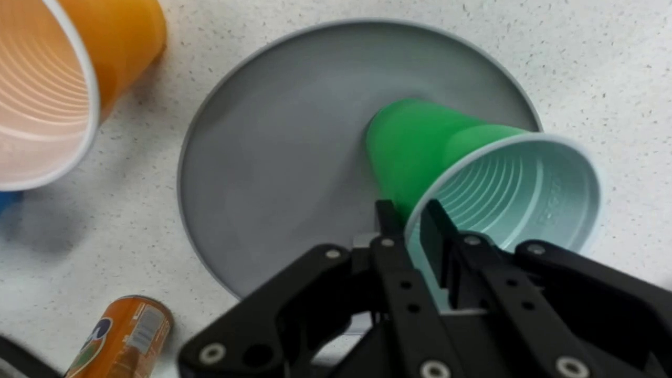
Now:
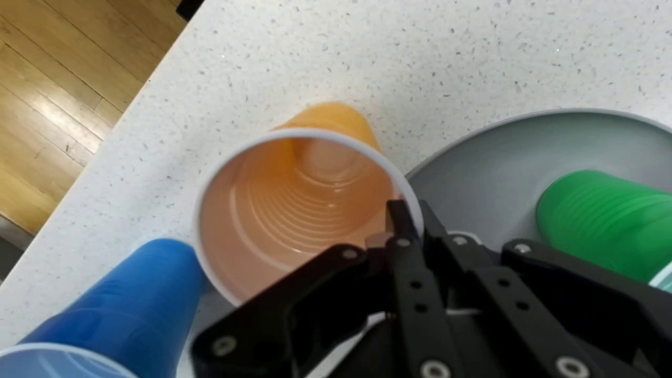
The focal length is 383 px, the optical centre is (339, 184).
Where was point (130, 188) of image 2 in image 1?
out of view
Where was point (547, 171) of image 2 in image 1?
[374, 90]
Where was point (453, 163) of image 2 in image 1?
[274, 71]
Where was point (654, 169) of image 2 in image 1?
[474, 96]
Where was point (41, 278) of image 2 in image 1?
out of view
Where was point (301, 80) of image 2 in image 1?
out of view
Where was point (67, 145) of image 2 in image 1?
out of view
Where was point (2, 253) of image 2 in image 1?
out of view
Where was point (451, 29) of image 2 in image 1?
out of view
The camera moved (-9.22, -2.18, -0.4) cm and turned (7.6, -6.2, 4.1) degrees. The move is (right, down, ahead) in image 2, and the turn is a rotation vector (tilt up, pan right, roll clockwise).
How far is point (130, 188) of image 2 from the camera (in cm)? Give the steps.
Same point in image 1: out of view, so can't triangulate
Depth ≈ 27.5 cm
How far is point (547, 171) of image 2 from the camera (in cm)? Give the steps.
Same point in image 1: (374, 90)
Lens distortion: small
Without the rotation = (374, 90) rotated by (-7.6, 6.2, -4.1) degrees = (410, 138)
Parallax in x = 410 − 547 = -137 px
Pixels from centre = 410 − 339 = 71 px
Depth = (focal length × move right − pixels from centre × move ahead) / parallax = (383 × (-9.22) − 71 × (-0.4)) / (-137) = (-3531.26 − (-28.4)) / (-137) = -3502.86 / (-137) = 25.6 cm
